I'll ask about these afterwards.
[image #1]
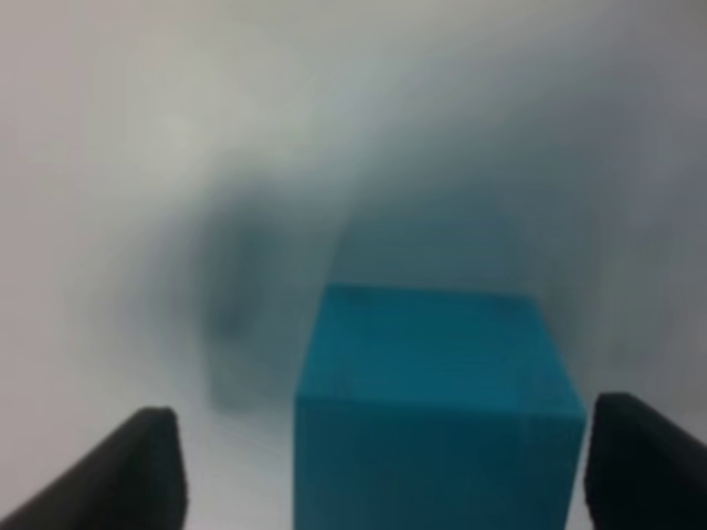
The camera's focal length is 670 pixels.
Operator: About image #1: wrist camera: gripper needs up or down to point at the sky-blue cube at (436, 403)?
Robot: up
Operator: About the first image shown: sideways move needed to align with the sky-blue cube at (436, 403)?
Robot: 0.8cm right
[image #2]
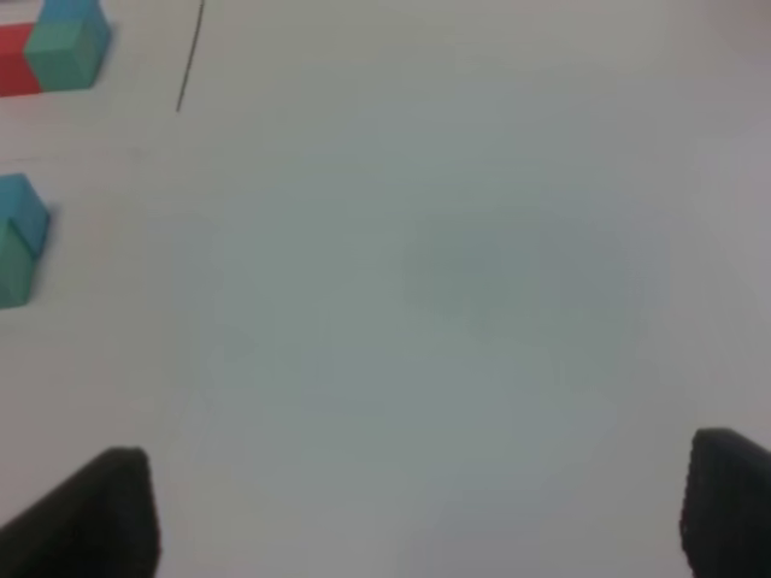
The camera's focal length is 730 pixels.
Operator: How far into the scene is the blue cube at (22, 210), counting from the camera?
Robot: 46.2cm
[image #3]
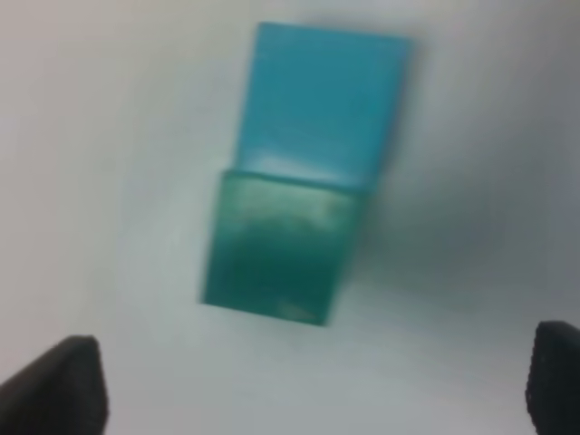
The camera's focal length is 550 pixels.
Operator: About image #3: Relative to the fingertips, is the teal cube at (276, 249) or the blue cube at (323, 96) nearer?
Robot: the teal cube
